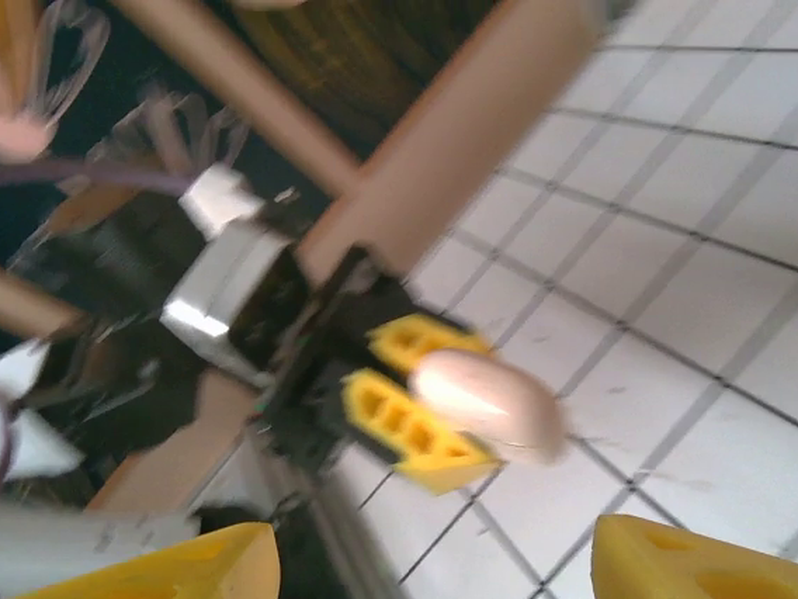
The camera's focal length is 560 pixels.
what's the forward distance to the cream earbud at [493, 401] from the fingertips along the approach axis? Looking down the gripper's axis, the fingertips are behind the cream earbud at [493, 401] by 0.073 m.
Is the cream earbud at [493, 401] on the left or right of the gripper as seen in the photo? With the gripper as reference, the cream earbud at [493, 401] sits to the right.
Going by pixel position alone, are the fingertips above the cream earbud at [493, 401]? No.
